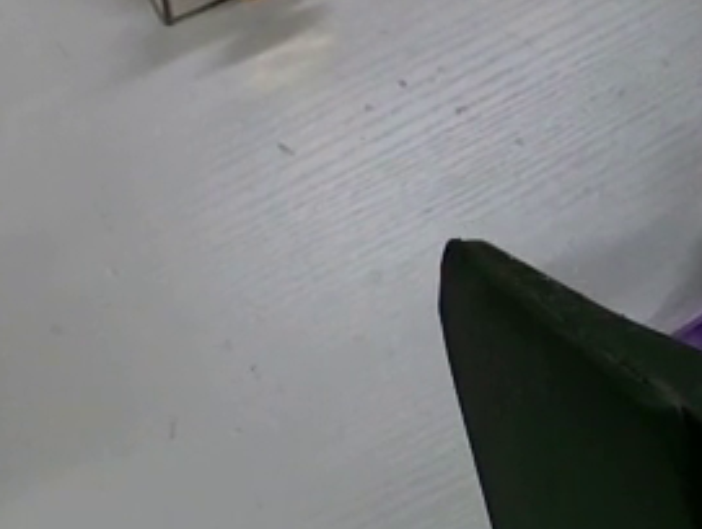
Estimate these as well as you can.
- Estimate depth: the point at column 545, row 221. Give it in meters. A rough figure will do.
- 0.32 meters
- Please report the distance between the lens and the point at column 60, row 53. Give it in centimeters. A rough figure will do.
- 32 centimeters
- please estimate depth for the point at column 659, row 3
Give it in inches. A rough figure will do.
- 14 inches
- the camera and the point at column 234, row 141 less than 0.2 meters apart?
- No
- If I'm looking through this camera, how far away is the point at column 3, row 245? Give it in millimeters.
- 304 millimeters
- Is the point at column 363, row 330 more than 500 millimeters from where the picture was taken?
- No
